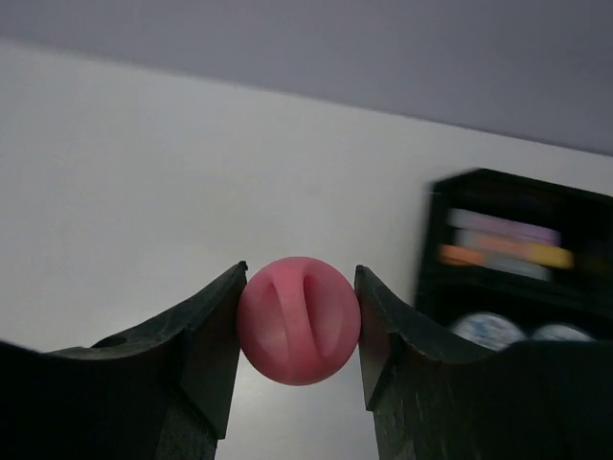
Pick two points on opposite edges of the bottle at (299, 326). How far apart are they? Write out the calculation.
True size ≈ 4.0 cm
Endpoints: (299, 257), (299, 385)
Apparent size = 385 - 257 = 128 px
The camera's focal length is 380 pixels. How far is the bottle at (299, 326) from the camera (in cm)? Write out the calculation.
Depth = focal length * true size / apparent size = 380 * 4.0 / 128 = 11.9 cm
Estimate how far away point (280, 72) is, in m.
0.516
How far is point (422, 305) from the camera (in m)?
0.369
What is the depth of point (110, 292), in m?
0.409
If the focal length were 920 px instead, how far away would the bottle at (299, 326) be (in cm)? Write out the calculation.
Depth = focal length * true size / apparent size = 920 * 4.0 / 128 = 28.8 cm
